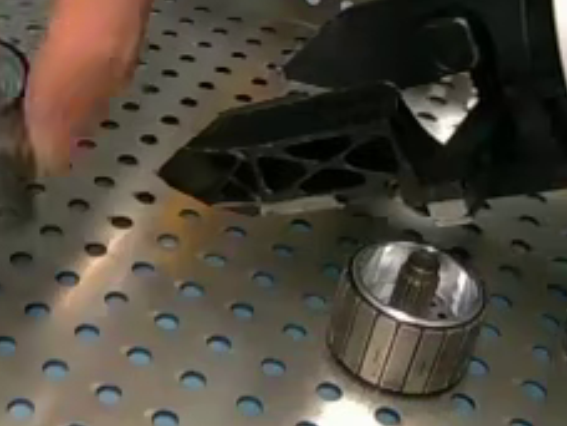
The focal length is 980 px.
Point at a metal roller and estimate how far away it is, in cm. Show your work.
Location: (406, 310)
Edges: (384, 389), (427, 246)
Span in the image = sqrt((427 - 384)^2 + (389 - 246)^2) = 149 px
Actual span: about 3.6 cm
Depth = focal length * actual span / span in the image = 980 * 3.6 / 149 = 23.7 cm
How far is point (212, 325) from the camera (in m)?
0.248
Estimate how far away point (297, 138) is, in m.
0.230
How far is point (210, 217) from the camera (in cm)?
28.1
